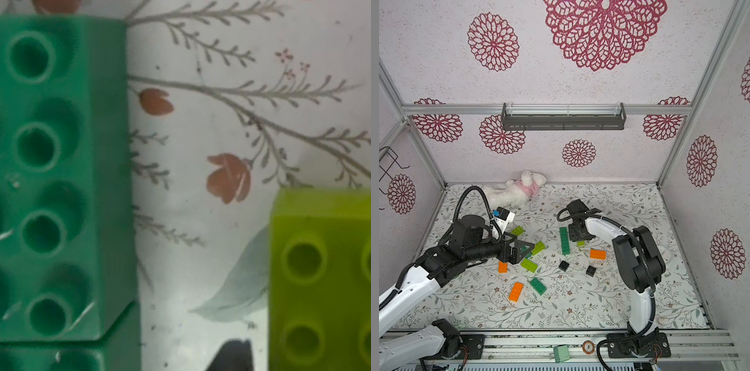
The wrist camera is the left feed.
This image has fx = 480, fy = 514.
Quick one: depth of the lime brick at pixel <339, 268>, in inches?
Around 4 in.
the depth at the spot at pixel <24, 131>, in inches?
It's about 4 in away.
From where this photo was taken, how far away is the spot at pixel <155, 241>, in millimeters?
131 mm from the camera.
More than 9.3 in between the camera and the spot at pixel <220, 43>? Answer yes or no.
No
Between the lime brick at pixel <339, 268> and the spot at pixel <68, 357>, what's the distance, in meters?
They're about 0.06 m apart.
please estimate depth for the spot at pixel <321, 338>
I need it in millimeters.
It's about 96 mm away.
